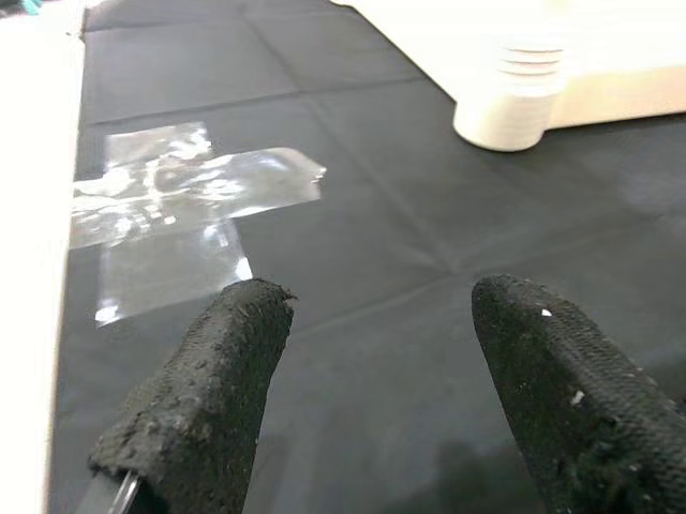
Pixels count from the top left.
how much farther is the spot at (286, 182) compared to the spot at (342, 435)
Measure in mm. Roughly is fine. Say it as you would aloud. ninety millimetres
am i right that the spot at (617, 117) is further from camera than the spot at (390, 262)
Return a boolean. true
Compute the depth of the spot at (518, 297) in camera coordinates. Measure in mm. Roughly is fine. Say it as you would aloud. eighty-two millimetres
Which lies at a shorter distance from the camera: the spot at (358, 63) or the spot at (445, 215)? the spot at (445, 215)
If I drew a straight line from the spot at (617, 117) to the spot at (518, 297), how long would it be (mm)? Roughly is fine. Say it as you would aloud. two hundred sixty-eight millimetres
